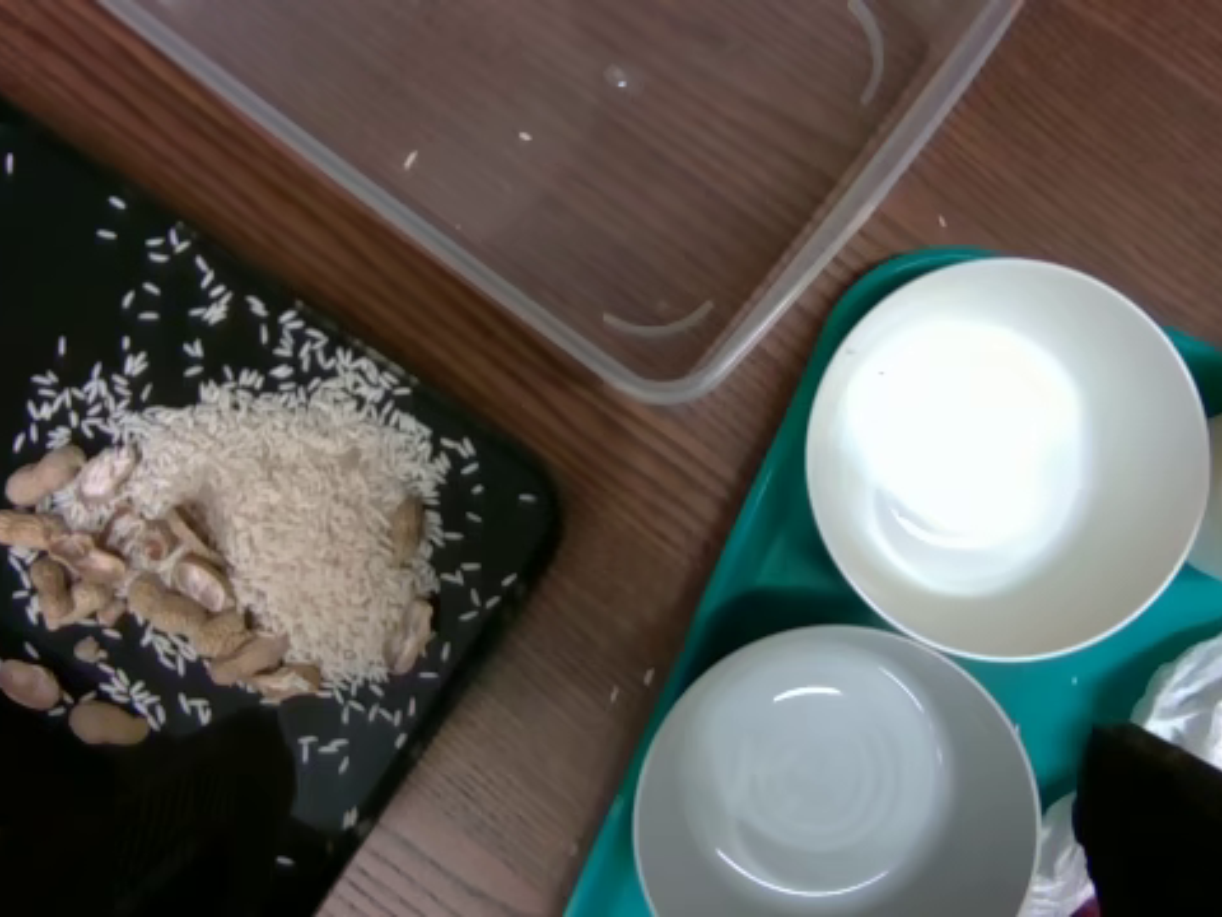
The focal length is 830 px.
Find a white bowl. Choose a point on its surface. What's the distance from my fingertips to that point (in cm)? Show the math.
Where the fingertips would meet: at (679, 753), depth ≈ 9.5 cm
White bowl: at (833, 801), depth ≈ 28.5 cm
Ahead = object depth − fingertip depth = 28.5 − 9.5 = 19.0 cm
Right of the fingertips ≈ 5.1 cm
Down from the fingertips ≈ 8.4 cm
Total distance = √(ahead² + right² + down²) = √(19.0² + 5.1² + 8.4²) = 21.4 cm
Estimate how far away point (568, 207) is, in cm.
29.3
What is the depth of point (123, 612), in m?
0.285
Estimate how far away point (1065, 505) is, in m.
0.284
